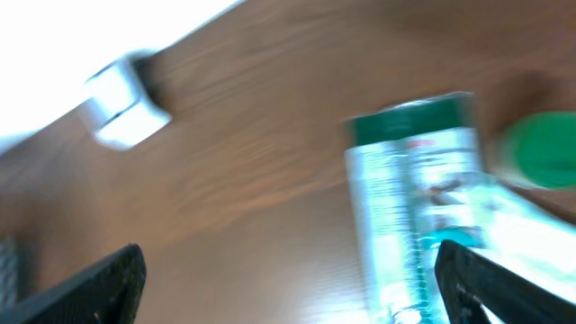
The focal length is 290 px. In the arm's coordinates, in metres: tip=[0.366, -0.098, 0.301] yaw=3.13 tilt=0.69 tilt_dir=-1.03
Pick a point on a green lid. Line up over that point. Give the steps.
Green lid: at (541, 139)
Where the gripper would land: (381, 220)
Offset right in the picture ≈ 0.148 m
Offset up in the picture ≈ 0.079 m
Picture right, in the arm's axes = (cos(yaw), sin(yaw)) = (cos(3.13), sin(3.13)) = (-1.000, 0.012)
Picture up, in the arm's axes = (-sin(yaw), cos(yaw)) = (-0.012, -1.000)
Move = offset right × picture right + offset up × picture up = 0.148 × (-1.000, 0.012) + 0.079 × (-0.012, -1.000) = (-0.149, -0.077) m
Target = tip + move = (0.366, -0.098) + (-0.149, -0.077) = (0.217, -0.175) m
Length of the move = √((-0.149)² + (-0.077)²) = 0.168 m
Lined up to begin with (within 0.02 m)? 0.168 ≥ 0.02, so no
